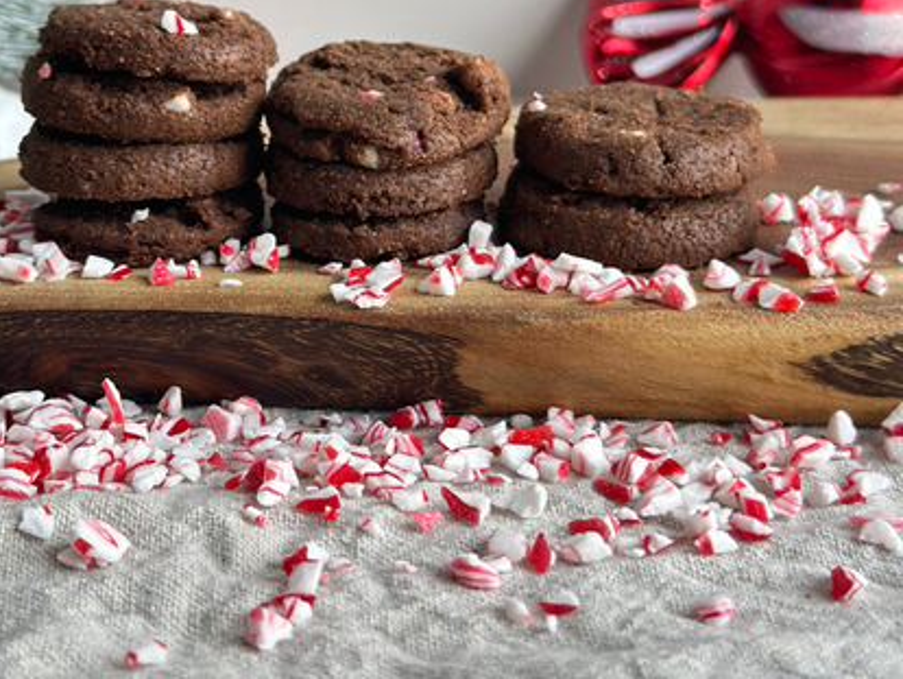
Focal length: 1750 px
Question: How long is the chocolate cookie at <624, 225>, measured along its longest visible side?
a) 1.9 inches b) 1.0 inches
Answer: a

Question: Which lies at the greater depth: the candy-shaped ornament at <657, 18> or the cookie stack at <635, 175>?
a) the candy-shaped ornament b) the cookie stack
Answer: a

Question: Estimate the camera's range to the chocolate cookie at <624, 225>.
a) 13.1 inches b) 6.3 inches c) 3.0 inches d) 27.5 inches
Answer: a

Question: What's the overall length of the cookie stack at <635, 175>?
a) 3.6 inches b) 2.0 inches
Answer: b

